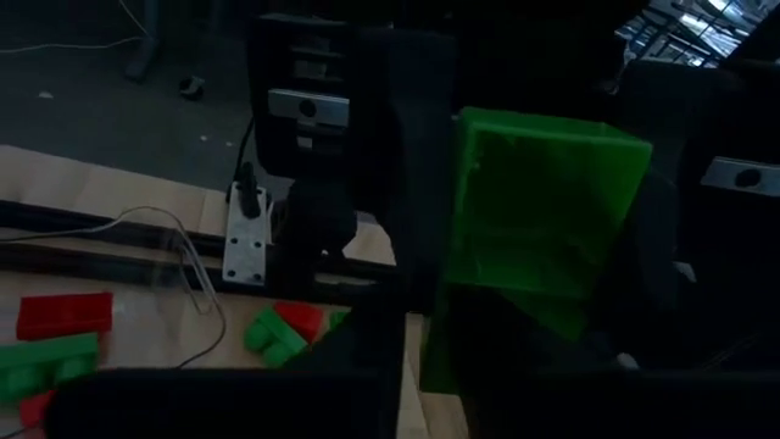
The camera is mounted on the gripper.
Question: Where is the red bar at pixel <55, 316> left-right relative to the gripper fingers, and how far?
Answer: Left by 11.7 inches

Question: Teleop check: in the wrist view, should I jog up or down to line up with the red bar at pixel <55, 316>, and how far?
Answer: Down by 5.2 inches

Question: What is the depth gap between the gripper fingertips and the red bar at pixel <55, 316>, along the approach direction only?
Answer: 7.4 inches

